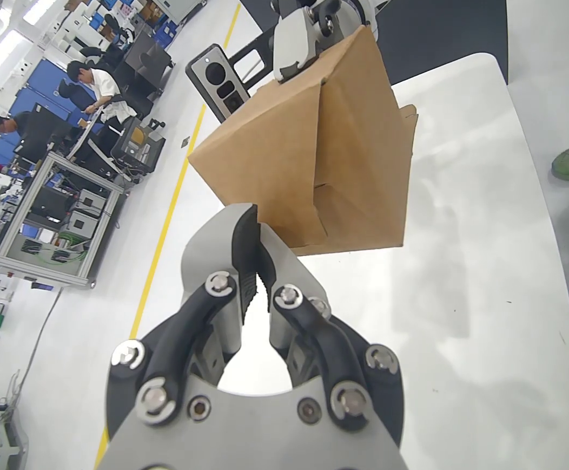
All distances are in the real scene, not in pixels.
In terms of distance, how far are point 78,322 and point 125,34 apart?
170.78 inches

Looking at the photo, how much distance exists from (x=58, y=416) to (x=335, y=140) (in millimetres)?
3331

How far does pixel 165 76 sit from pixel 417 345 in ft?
16.449

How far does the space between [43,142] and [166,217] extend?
169.0 centimetres

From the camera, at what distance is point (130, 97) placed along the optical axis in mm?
3034

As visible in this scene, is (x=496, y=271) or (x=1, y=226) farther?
(x=1, y=226)

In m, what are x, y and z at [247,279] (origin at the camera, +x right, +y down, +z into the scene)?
(-0.016, 0.019, 0.113)

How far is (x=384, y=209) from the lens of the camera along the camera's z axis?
0.130 m

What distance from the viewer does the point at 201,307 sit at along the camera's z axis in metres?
0.079

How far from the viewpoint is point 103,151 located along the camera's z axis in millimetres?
2662

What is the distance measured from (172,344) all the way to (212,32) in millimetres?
4592

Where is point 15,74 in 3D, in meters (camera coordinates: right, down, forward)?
(-5.176, -3.103, 3.987)

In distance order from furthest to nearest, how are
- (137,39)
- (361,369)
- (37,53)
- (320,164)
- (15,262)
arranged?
(37,53) > (137,39) > (15,262) > (320,164) > (361,369)

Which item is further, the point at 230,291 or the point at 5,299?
the point at 5,299

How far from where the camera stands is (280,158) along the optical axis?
0.380 ft

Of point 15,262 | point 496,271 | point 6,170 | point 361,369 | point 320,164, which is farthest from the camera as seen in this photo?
point 6,170

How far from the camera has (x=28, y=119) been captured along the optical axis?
6.972 ft

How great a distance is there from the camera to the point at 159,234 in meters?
2.147

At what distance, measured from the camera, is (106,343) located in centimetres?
200.5

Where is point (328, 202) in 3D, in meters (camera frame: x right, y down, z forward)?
(0.021, -0.016, 0.131)

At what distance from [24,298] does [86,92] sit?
3.863 meters

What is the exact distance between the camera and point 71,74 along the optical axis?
2.445 meters

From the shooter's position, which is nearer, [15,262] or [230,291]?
[230,291]
